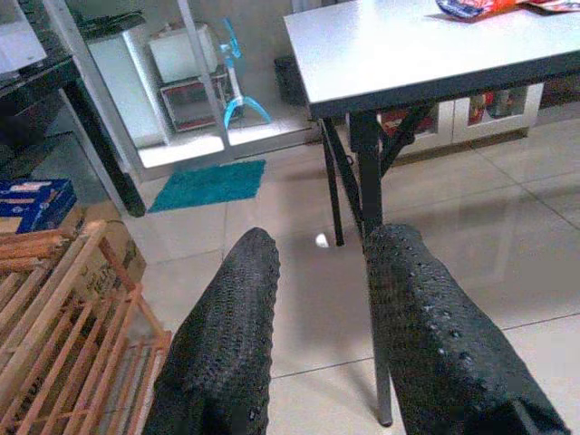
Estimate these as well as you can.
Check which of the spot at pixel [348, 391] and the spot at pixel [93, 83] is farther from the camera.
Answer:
spot at pixel [93, 83]
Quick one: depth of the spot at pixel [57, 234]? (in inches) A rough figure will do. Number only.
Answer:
28
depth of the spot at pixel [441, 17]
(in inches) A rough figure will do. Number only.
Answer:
23
